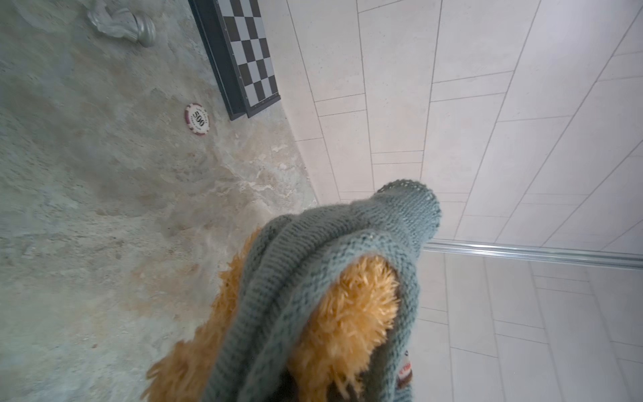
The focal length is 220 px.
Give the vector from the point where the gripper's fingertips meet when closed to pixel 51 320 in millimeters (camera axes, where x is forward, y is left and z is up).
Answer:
(98, 222, -34)

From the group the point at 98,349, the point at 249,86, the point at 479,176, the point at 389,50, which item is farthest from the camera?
the point at 479,176

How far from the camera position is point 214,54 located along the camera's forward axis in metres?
0.332

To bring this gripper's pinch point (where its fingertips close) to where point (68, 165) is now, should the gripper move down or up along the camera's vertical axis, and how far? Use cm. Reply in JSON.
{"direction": "up", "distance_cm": 9.2}

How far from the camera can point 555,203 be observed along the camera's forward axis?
58.7 cm

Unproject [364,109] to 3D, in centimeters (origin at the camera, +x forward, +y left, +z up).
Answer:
(52.8, -12.7, 23.0)

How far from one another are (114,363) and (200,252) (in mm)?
144

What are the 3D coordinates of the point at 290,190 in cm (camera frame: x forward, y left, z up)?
(59.4, 5.3, 5.8)

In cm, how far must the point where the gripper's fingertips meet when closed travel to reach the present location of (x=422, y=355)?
77.3

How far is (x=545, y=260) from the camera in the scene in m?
0.724

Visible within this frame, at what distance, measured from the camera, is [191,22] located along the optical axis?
0.307 meters

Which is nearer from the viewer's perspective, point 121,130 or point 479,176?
point 121,130

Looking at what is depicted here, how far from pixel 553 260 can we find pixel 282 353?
1.029 meters

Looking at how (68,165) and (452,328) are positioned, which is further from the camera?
(452,328)

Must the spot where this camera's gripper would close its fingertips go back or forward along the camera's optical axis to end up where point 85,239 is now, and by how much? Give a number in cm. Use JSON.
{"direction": "forward", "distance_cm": 11.7}

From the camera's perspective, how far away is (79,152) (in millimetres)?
206

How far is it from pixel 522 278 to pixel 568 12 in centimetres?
68.3

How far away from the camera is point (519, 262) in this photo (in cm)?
74.7

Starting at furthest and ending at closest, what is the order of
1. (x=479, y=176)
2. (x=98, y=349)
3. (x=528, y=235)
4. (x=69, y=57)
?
(x=528, y=235), (x=479, y=176), (x=98, y=349), (x=69, y=57)

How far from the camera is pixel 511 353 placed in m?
0.632

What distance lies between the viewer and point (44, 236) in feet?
0.611

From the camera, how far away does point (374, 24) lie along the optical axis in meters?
0.403

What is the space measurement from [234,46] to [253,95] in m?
0.066

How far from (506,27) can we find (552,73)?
12.1cm

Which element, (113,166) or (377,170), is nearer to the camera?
(113,166)

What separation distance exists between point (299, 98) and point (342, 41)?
150 mm

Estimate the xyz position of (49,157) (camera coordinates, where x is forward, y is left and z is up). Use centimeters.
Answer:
(18.8, 21.9, 4.6)
